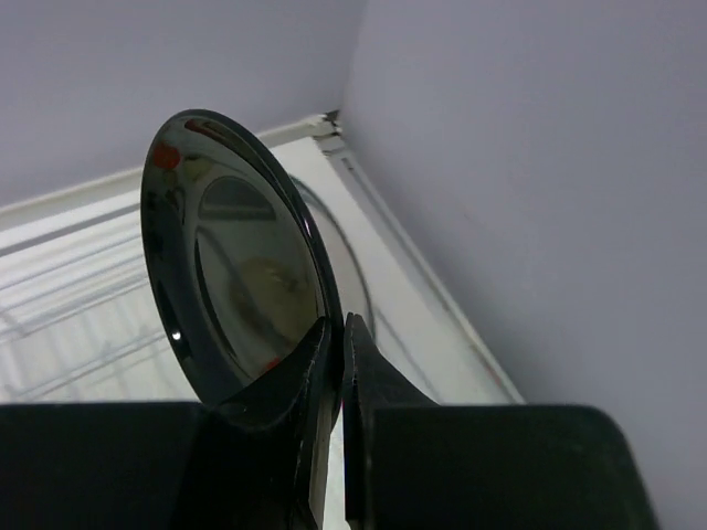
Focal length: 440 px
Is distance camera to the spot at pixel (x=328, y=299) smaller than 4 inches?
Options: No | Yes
No

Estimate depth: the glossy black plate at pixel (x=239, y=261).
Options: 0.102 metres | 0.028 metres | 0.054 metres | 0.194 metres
0.194 metres

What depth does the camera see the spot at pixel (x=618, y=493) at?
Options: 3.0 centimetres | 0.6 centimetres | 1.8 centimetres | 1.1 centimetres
3.0 centimetres

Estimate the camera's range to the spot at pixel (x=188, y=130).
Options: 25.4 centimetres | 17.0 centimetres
17.0 centimetres

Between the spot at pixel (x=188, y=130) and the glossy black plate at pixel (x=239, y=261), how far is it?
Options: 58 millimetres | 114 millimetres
58 millimetres

